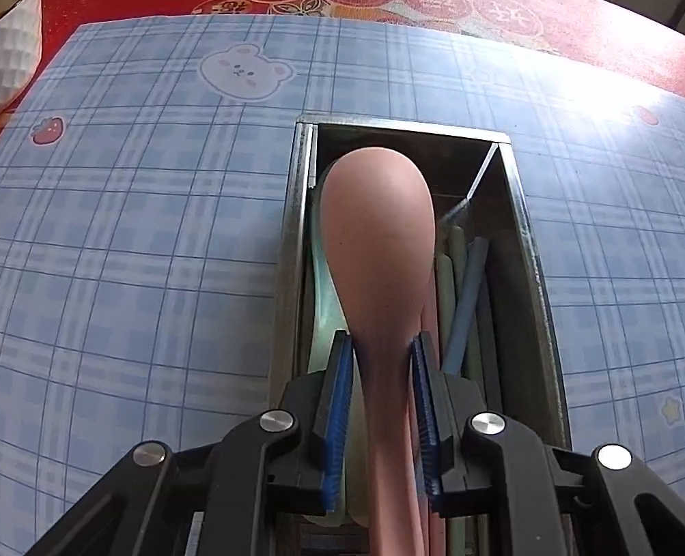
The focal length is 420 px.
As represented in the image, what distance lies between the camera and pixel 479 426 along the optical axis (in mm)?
76

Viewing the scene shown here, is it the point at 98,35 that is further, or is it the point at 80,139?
the point at 98,35

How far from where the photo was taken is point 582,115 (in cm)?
25.2

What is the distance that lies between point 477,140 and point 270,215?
10.0cm

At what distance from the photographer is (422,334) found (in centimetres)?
12.1

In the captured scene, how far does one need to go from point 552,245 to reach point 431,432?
15.6cm

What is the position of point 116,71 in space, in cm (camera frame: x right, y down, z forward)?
(-16.1, -13.6, 23.5)

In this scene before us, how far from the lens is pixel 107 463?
137 mm

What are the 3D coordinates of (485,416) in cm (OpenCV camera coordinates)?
(2.8, 2.9, 7.9)

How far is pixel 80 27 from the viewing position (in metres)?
0.262

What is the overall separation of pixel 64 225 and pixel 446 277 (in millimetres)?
190

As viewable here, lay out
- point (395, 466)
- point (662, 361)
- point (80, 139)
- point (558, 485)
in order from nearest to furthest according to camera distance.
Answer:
point (558, 485) → point (395, 466) → point (662, 361) → point (80, 139)

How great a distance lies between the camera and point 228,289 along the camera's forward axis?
6.88 inches

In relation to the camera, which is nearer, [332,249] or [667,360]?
[332,249]

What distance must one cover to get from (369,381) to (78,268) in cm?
14.7

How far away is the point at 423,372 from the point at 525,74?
10.54 inches

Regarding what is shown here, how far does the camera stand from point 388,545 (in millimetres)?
102

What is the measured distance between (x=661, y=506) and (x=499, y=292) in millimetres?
124

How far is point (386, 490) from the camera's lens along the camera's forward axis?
0.368 ft

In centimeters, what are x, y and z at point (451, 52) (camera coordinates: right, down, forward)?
(7.8, -16.4, 26.8)

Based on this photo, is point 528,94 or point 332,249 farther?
point 528,94

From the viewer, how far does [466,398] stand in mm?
89

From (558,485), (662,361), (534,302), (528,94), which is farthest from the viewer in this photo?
(528,94)
